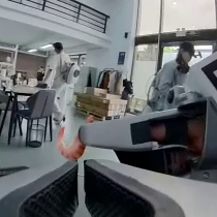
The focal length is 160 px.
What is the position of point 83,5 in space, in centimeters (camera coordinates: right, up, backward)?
(-72.5, 333.4, -435.1)

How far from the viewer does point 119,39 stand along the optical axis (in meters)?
4.955

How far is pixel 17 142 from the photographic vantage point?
72.25 inches

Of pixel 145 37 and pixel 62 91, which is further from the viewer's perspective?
pixel 145 37

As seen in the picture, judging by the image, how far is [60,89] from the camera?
290.7 centimetres

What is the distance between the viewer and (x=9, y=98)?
1787 millimetres

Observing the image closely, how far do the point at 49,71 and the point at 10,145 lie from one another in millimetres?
1560

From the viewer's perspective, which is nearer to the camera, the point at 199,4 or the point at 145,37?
the point at 199,4

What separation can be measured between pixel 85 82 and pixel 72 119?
2329 mm

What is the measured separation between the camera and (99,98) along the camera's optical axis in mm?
3869

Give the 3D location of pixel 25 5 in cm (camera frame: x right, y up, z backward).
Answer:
(-195.6, 249.3, -291.8)

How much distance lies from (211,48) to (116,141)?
4.352 metres

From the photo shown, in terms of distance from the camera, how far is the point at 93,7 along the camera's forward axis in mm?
4758

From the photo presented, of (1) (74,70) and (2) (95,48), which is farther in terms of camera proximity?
(2) (95,48)

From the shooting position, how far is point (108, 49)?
206.88 inches

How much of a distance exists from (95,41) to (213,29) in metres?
3.437

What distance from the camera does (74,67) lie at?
2.783 meters
